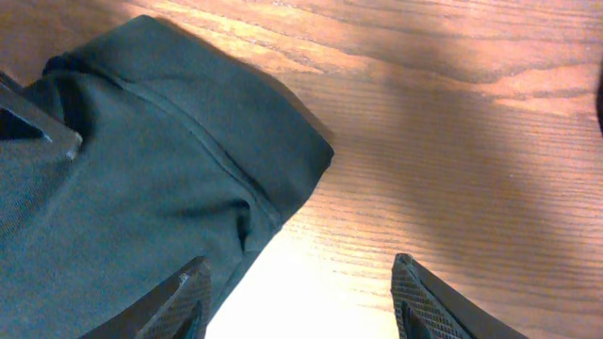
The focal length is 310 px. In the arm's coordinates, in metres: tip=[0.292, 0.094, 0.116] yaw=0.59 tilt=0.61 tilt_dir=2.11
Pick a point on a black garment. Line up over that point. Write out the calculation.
Black garment: at (195, 169)
Going straight down, the gripper lands at: (293, 248)
Error right in the picture: about -0.069 m
Error up in the picture: about 0.053 m
Picture right, in the arm's axes = (cos(yaw), sin(yaw)) = (cos(0.59), sin(0.59)) = (0.831, 0.556)
Picture up, in the arm's axes = (-sin(yaw), cos(yaw)) = (-0.556, 0.831)
Move = error right * picture right + error up * picture up = -0.069 * (0.831, 0.556) + 0.053 * (-0.556, 0.831) = (-0.087, 0.006) m
Goal = tip + move = (0.292, 0.094) + (-0.087, 0.006) = (0.205, 0.100) m
Distance to move = sqrt((-0.087)^2 + 0.006^2) = 0.087 m
Already lined up (within 0.02 m)? 0.087 >= 0.02, so no
